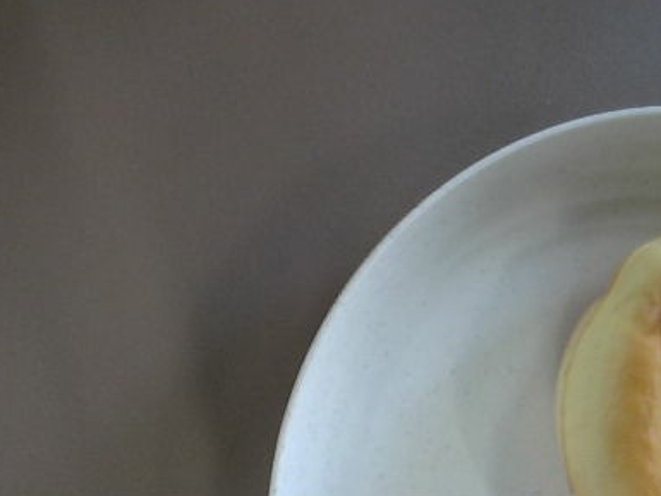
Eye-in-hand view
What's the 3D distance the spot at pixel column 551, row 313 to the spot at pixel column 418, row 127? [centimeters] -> 6.0 cm
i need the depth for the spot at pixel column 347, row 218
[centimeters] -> 21.4 cm
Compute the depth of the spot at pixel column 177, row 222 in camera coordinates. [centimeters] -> 20.7 cm
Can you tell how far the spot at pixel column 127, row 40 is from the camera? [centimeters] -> 21.1 cm
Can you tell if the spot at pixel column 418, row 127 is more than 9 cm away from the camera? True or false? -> true
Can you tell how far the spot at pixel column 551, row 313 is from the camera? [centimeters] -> 21.4 cm
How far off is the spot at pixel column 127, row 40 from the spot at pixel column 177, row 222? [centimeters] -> 5.1 cm
